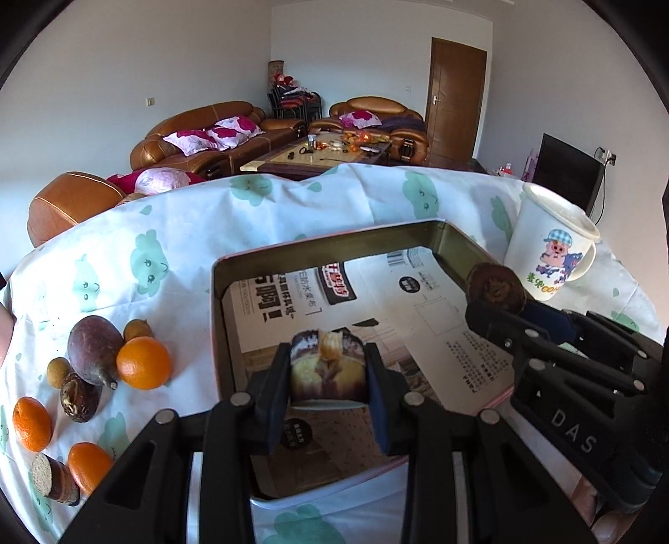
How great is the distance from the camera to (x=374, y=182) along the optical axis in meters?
0.242

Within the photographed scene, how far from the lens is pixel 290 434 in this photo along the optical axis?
0.405 ft

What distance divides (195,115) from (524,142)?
358.7cm

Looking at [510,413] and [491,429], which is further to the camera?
[510,413]

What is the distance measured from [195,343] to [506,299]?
0.674 ft

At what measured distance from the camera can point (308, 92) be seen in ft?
10.232

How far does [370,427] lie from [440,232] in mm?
177

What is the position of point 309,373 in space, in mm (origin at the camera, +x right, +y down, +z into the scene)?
(-6, 32, 91)

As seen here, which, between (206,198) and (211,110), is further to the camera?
(211,110)

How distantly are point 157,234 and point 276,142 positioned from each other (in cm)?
277.9

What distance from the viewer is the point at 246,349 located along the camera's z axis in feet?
0.537

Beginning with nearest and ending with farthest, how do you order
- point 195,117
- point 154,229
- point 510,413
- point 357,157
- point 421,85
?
point 510,413 → point 154,229 → point 357,157 → point 195,117 → point 421,85

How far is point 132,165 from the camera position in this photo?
1.687m

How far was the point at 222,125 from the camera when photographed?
86.88 inches

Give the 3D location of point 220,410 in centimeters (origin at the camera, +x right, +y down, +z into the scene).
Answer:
(-3.3, 3.9, 6.8)

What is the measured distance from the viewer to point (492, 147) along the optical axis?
269.9cm

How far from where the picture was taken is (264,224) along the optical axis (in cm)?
21.6
